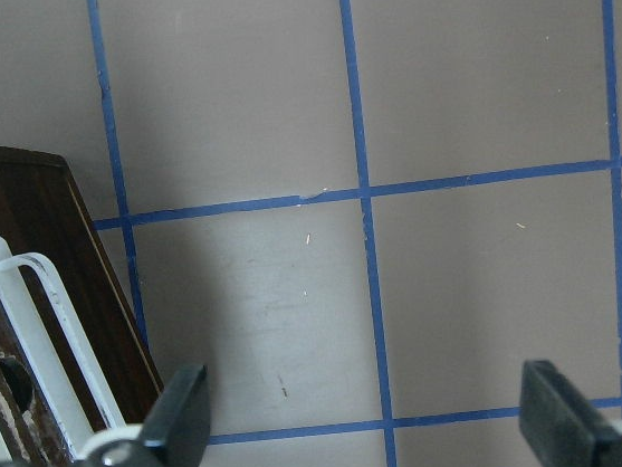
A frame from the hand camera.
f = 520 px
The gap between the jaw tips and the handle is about 11.9 inches.
